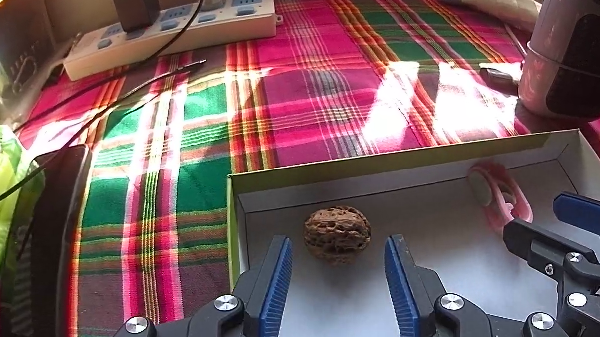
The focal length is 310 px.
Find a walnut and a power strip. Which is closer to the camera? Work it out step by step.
Walnut: at (336, 232), depth: about 13.2 cm
Power strip: at (247, 16), depth: about 26.7 cm
Comparison: 13.2 < 26.7
Answer: walnut
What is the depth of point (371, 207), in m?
0.171
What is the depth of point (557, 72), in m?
0.192
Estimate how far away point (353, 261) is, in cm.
15.1
